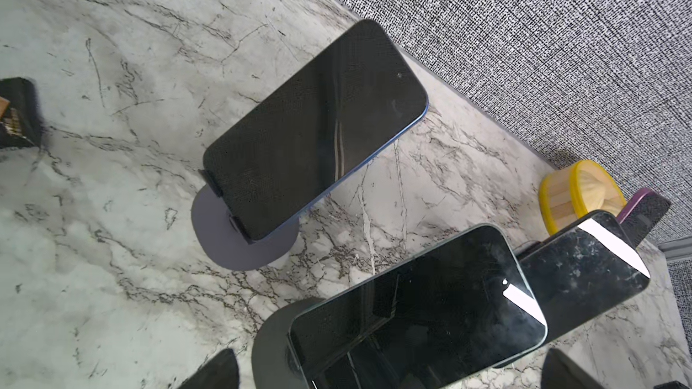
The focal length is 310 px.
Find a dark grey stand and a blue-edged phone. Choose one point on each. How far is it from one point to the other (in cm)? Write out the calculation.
Dark grey stand: at (240, 255), depth ≈ 24.9 cm
Blue-edged phone: at (349, 102), depth ≈ 19.0 cm
Gap across the image ≈ 13.9 cm
Depth gap = 24.9 - 19.0 = 5.9 cm
Straight-line distance = sqrt(gap across the image^2 + depth gap^2) = sqrt(13.9^2 + 5.9^2) = 15.1 cm
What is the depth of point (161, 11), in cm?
28.5
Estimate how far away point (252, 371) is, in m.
0.226
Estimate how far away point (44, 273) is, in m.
0.190
